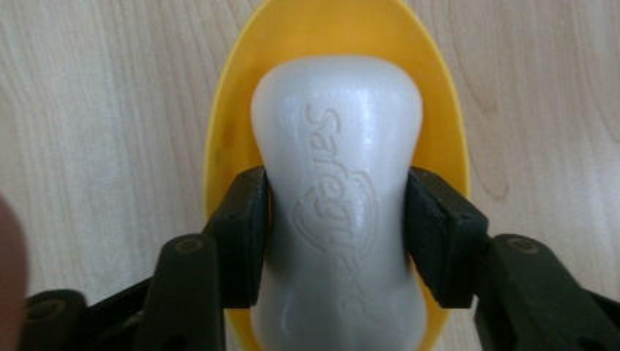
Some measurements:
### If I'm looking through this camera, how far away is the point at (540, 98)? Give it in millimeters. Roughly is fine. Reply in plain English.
From the viewpoint of this photo, the point at (540, 98) is 151 millimeters away.

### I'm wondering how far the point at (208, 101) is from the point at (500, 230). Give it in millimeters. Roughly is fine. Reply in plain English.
distance from the point at (500, 230) to the point at (208, 101) is roughly 149 millimeters

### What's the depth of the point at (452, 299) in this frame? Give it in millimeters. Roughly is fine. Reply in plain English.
In camera coordinates, the point at (452, 299) has a depth of 74 millimeters.

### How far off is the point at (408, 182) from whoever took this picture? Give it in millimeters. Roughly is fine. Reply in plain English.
From the viewpoint of this photo, the point at (408, 182) is 89 millimeters away.

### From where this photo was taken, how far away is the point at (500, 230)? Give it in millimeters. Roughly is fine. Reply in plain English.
The estimated depth of the point at (500, 230) from the camera is 151 millimeters.

